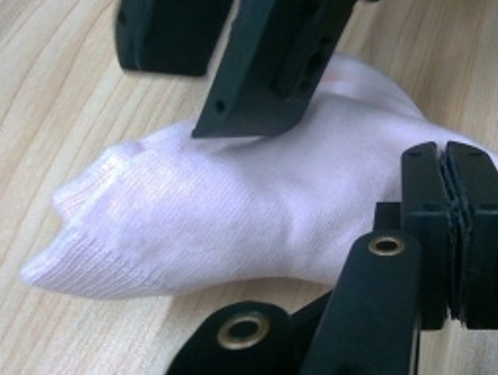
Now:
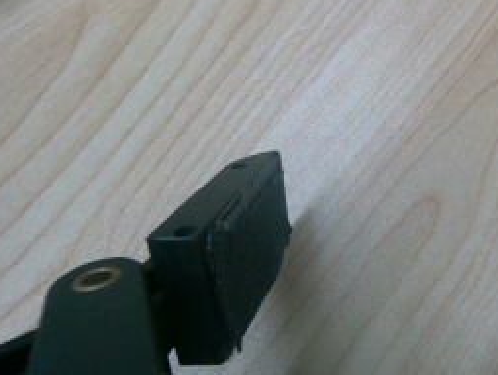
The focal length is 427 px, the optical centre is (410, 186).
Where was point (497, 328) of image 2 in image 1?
out of view
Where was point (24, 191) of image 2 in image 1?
out of view
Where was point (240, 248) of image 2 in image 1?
on the gripper
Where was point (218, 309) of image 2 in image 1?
on the gripper
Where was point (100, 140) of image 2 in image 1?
out of view
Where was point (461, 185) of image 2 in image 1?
out of view
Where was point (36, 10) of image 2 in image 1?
out of view
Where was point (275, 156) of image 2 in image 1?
on the gripper
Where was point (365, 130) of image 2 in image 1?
out of view
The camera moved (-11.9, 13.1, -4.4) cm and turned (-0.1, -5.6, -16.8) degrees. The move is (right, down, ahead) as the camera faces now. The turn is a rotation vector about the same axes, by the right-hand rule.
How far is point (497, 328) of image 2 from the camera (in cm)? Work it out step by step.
Same point in image 1: out of view, so can't triangulate
Estimated depth ≈ 9.4 cm
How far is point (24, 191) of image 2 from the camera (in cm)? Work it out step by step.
Same point in image 1: out of view, so can't triangulate
Estimated depth ≈ 10.8 cm
